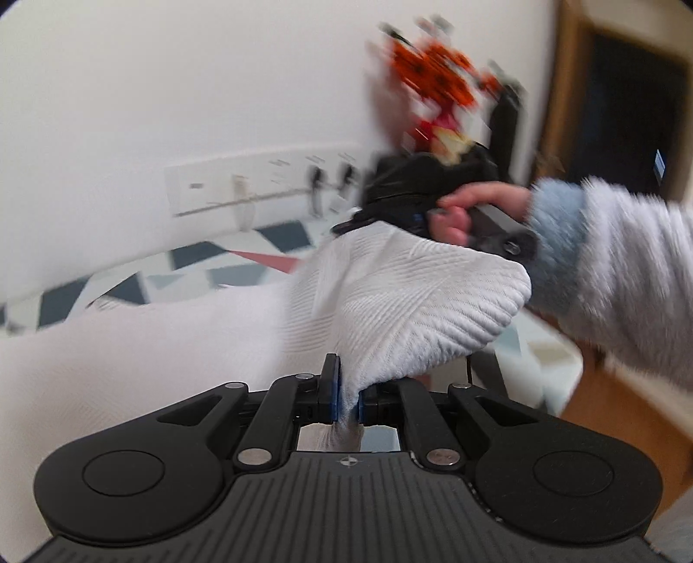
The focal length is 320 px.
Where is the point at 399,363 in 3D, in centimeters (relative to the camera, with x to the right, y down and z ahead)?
(1.8, 2.6, 11.0)

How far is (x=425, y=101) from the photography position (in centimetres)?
71.2

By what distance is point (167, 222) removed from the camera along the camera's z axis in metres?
0.519

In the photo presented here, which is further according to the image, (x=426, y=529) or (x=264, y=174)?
(x=264, y=174)

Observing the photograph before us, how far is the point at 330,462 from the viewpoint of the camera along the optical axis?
59 millimetres

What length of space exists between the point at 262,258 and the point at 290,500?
0.532 meters

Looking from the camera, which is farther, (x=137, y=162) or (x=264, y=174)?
(x=264, y=174)

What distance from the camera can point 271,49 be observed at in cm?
46.3

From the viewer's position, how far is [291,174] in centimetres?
63.9

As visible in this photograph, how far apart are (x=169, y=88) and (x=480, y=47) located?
84.4 cm

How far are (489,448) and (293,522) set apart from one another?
44 millimetres

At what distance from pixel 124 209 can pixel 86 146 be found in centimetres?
13.9

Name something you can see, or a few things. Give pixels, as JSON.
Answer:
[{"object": "fuzzy sleeve", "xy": [607, 269]}, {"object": "white ribbed garment", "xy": [412, 303]}]

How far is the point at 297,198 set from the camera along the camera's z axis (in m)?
0.677

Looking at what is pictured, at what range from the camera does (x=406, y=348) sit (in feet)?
0.366

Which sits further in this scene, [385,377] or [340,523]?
[385,377]

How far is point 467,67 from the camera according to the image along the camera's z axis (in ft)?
1.861

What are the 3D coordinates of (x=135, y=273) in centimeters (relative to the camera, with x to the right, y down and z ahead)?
(-36.5, -2.6, 47.0)
